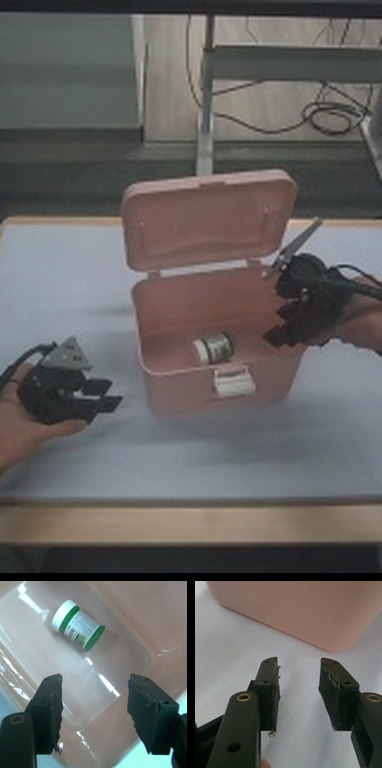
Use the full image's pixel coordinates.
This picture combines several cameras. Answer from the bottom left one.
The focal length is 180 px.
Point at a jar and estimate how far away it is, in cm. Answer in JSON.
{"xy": [77, 625], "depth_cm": 20.9}
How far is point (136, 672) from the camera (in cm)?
24.0
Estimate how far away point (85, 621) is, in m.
0.208
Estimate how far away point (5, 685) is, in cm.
23.2
